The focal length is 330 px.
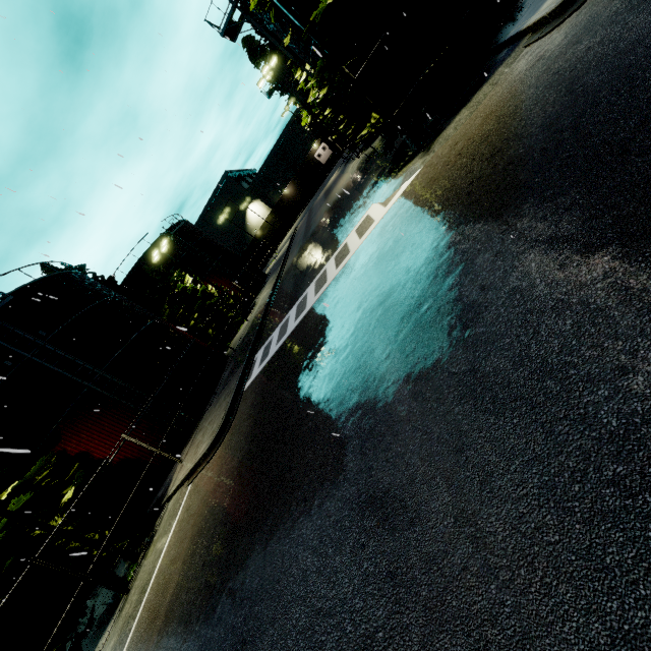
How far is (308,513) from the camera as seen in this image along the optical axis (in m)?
4.91

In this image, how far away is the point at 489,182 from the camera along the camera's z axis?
6.00 m

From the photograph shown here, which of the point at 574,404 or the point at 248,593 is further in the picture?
the point at 248,593

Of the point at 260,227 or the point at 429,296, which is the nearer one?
the point at 429,296

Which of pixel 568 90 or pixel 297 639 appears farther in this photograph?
pixel 568 90

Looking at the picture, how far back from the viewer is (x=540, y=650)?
2.01 m

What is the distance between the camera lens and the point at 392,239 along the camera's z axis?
8.87m

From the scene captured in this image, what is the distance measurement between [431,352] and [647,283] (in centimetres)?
235

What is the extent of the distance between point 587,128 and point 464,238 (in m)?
2.06

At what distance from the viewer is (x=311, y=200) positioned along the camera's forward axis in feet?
203

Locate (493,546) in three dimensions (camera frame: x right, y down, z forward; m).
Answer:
(1.32, 1.73, 2.55)

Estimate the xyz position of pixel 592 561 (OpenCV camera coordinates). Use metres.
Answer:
(1.67, 1.48, 2.04)

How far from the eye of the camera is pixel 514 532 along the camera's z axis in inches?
98.0

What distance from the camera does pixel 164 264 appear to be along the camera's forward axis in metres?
35.1

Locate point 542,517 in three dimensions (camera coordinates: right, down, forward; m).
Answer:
(1.59, 1.41, 2.39)

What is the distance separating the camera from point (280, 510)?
5680 millimetres

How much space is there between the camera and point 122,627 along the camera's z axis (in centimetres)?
923

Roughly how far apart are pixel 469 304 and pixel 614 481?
8.80 ft

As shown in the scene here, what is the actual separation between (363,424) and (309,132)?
65.8m

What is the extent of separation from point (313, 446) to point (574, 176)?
5.64m

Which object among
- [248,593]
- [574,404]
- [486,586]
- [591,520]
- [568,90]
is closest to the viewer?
[591,520]

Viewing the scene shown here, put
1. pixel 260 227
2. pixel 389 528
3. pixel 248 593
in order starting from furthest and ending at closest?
1. pixel 260 227
2. pixel 248 593
3. pixel 389 528

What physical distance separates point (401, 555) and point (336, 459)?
2.01m
